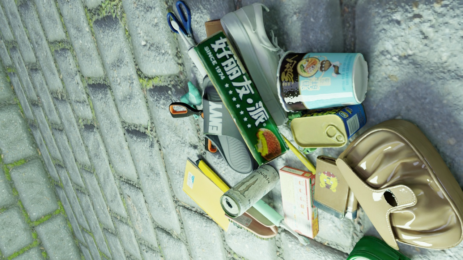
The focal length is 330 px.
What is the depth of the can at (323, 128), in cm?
57.5
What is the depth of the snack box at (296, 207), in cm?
73.5
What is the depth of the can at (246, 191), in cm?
73.8
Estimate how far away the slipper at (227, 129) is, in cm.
73.5
